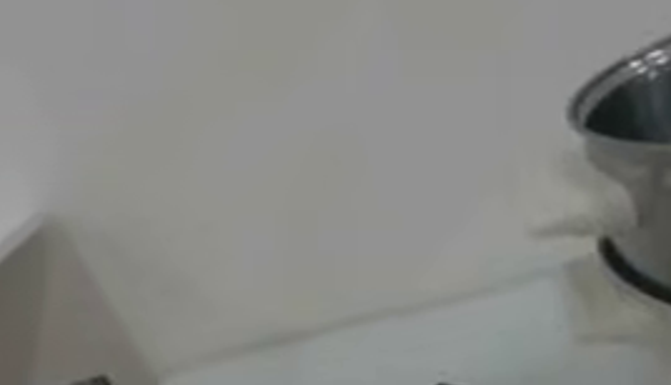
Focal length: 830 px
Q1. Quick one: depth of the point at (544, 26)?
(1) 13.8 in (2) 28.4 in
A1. (2) 28.4 in

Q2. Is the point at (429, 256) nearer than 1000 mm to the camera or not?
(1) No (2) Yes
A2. (2) Yes

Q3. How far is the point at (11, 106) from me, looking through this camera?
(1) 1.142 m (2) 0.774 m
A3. (2) 0.774 m

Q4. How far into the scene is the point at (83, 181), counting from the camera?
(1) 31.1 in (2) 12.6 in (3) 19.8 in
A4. (1) 31.1 in

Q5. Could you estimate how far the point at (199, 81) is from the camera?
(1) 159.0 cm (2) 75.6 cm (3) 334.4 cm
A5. (2) 75.6 cm

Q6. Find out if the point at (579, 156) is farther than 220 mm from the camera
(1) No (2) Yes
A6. (2) Yes

